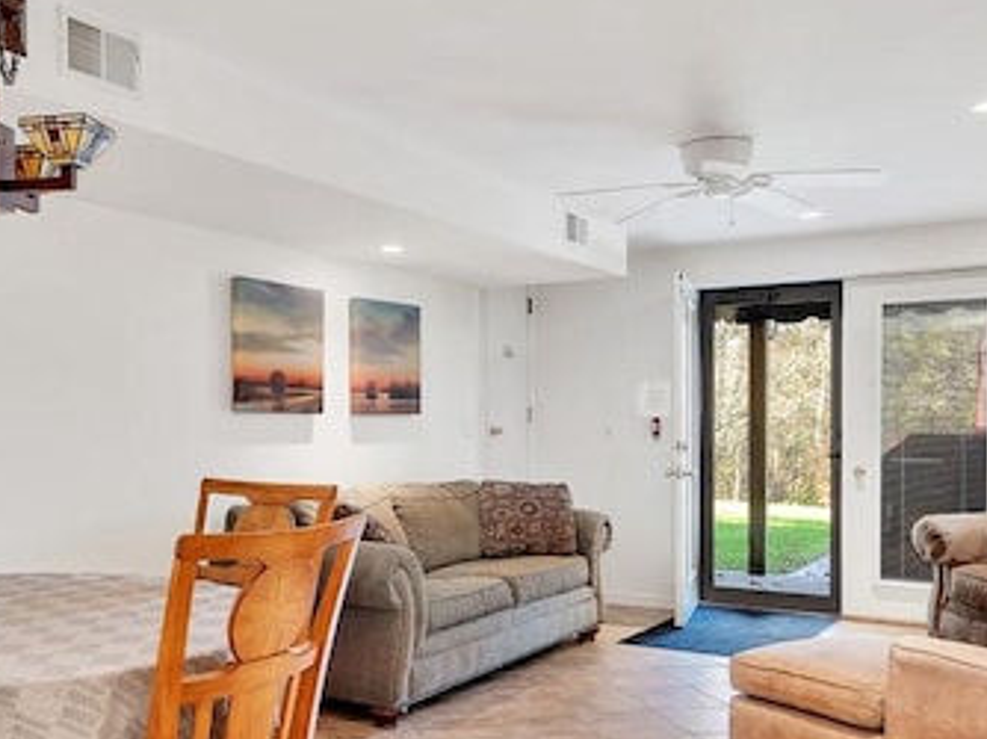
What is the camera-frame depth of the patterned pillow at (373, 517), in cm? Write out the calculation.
Opposite edges: (339, 499), (408, 545)
Real size parallel to the image plane ≈ 38.6 cm
Apparent size = √((408 − 339)² + (545 − 499)²) = 83 px
Focal length ≈ 1030 px
Distance from the camera = focal length × real size ÷ apparent size = 1030 × 38.6 ÷ 83 = 479.0 cm
